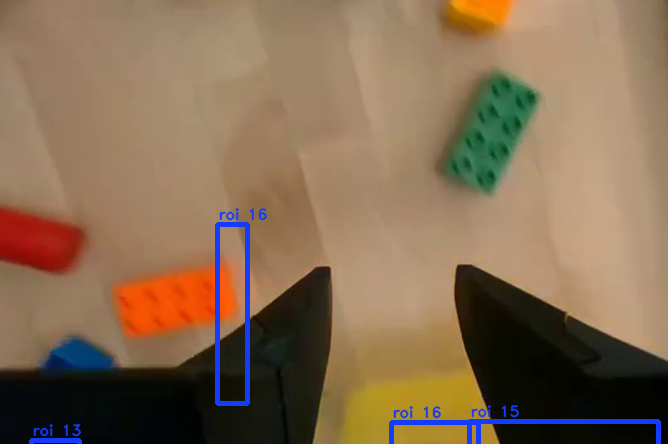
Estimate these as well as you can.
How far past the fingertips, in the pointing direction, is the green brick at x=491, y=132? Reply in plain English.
0.135 metres ahead.
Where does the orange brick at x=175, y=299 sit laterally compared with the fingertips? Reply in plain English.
It comes to 0.113 metres left.
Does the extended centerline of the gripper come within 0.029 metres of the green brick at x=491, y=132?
No
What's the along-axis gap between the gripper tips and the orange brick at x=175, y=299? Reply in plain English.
0.107 metres ahead.
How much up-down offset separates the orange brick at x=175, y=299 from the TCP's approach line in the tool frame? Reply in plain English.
Moving 0.068 metres down aligns it.
